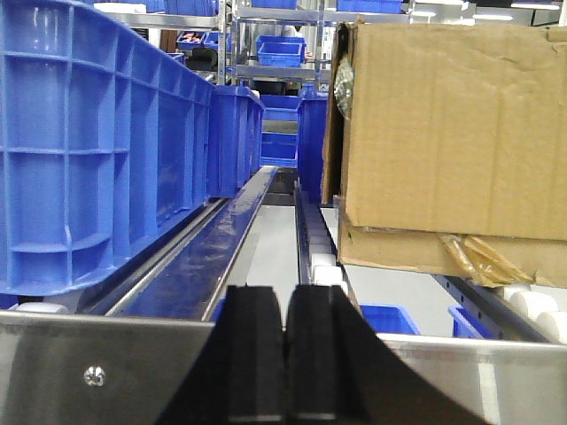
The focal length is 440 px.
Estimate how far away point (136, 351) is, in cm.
19.9
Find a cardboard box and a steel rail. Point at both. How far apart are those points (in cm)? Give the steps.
Cardboard box: pixel (443, 134), depth ≈ 32.5 cm
Steel rail: pixel (98, 363), depth ≈ 20.6 cm
Offset in the image plane ≈ 24.0 cm
Depth offset = 32.5 − 20.6 = 11.9 cm
Straight-line distance = √(offset in the image plane² + depth offset²) = √(24.0² + 11.9²) = 26.8 cm
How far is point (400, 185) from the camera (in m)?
0.333
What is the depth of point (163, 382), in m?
0.194
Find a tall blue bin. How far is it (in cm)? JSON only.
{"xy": [89, 142], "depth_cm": 26.4}
